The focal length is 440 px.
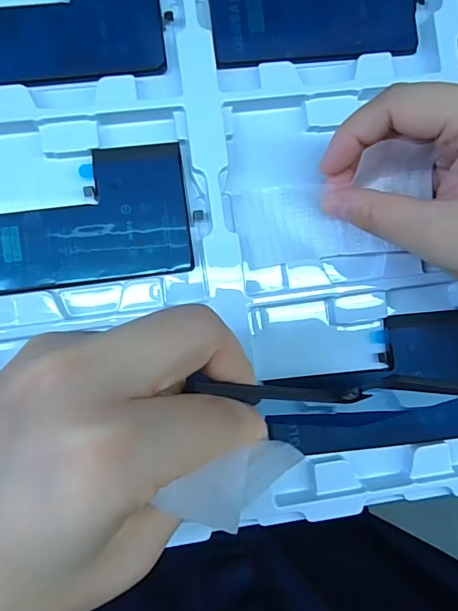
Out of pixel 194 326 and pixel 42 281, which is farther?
pixel 42 281

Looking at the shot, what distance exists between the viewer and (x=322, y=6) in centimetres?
22.7

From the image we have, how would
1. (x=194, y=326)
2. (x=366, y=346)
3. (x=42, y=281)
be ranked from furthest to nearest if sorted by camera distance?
(x=366, y=346) → (x=42, y=281) → (x=194, y=326)

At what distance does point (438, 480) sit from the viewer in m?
0.227

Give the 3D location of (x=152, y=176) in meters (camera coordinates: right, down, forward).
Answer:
(-0.039, -0.065, 0.217)

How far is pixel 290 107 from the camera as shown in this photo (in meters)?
0.226

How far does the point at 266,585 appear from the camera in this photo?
0.720 feet

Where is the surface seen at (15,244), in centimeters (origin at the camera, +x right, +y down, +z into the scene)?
(-10.4, -3.0, 20.8)

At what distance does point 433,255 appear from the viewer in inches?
7.29

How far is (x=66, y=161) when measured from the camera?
212 mm

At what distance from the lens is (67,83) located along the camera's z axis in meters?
0.213

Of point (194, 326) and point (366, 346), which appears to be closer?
point (194, 326)

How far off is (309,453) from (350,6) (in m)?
0.235

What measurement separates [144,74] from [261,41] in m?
0.063

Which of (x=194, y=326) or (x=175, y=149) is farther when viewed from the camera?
(x=175, y=149)

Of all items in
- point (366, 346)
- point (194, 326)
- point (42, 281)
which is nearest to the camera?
point (194, 326)

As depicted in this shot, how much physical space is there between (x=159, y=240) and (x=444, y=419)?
0.566 feet

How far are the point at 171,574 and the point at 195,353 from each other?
0.157 meters

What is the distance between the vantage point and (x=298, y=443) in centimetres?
22.2

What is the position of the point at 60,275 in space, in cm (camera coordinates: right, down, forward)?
(-8.3, -1.5, 21.1)

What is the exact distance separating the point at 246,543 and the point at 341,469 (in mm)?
68

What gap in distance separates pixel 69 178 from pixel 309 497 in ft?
0.651

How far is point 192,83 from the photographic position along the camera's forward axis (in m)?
0.212
